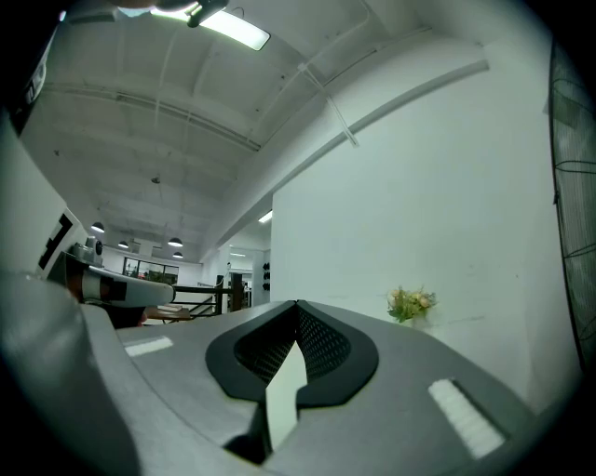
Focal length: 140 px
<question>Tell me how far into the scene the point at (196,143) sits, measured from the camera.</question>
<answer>209.7 cm</answer>
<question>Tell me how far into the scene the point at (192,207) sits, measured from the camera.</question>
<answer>404.4 cm</answer>
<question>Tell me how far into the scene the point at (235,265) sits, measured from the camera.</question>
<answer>465.5 cm</answer>
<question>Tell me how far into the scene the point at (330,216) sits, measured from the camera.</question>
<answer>89.9 cm</answer>
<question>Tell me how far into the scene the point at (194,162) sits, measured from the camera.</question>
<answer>249.6 cm</answer>
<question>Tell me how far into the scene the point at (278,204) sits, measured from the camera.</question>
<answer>143.0 cm</answer>
